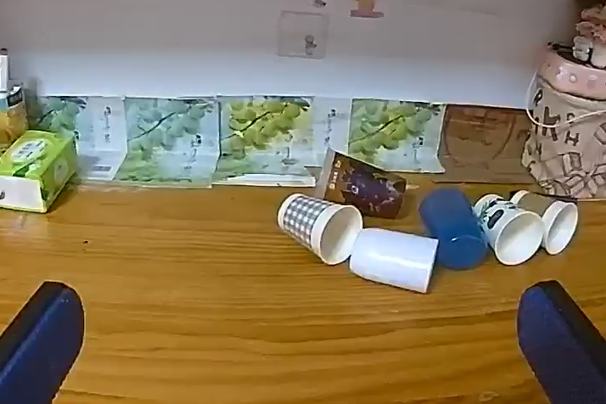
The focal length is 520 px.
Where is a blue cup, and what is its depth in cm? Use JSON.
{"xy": [446, 214], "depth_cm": 61.1}
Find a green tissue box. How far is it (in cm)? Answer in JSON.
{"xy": [36, 164], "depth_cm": 64.9}
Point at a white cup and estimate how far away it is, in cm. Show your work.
Location: (385, 256)
Edges: (353, 247), (433, 267)
Size in the image = sqrt((433 - 353)^2 + (267 - 247)^2) = 82 px
True size: about 8.9 cm
Distance from the camera = focal length * true size / size in the image = 520 * 8.9 / 82 = 56.4 cm
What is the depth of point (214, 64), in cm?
78.6
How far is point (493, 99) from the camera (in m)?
0.823
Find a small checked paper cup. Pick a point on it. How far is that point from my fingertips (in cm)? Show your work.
Where the fingertips would meet: at (293, 271), depth: about 13.1 cm
Small checked paper cup: at (324, 226), depth: about 56.6 cm
Forward = object depth - fingertip depth = 56.6 - 13.1 = 43.5 cm
Right of the fingertips: about 3.4 cm
Down from the fingertips: about 6.4 cm
Straight-line distance = sqrt(forward^2 + right^2 + down^2) = sqrt(43.5^2 + 3.4^2 + 6.4^2) = 44.1 cm
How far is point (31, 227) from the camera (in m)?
0.617
